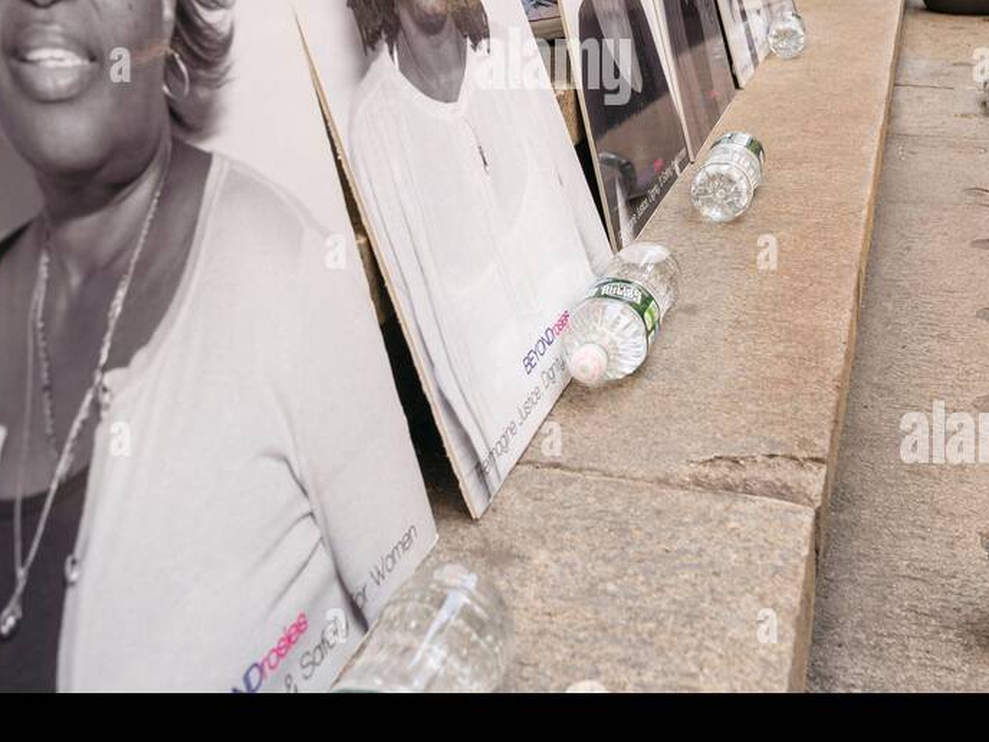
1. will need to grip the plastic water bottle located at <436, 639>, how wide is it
The plastic water bottle located at <436, 639> is approximately 7.6 cm in width.
